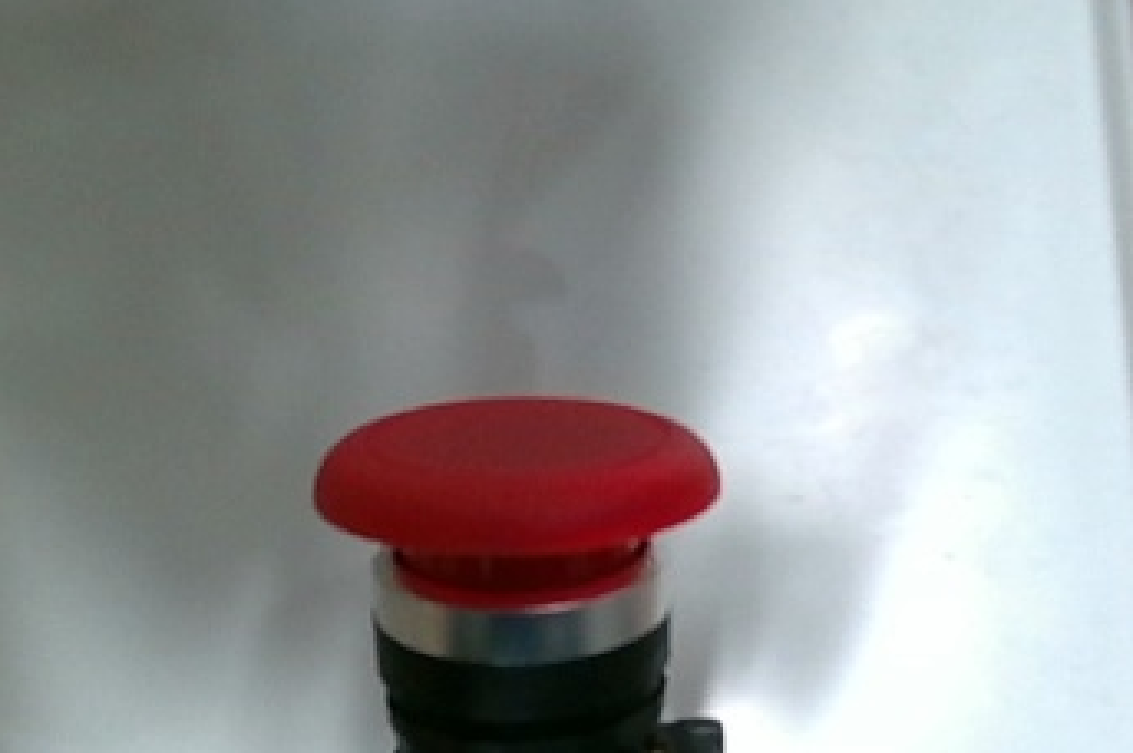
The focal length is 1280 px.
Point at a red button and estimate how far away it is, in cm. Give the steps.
Location: (523, 500)
Opposite edges: (315, 500), (711, 500)
Size in pixels = 711 - 315 = 396 px
Real size ≈ 3.9 cm
Distance = focal length × real size / size in pixels = 1280 × 3.9 / 396 = 12.6 cm
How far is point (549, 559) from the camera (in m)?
0.124
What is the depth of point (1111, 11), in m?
0.209
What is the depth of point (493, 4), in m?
0.195
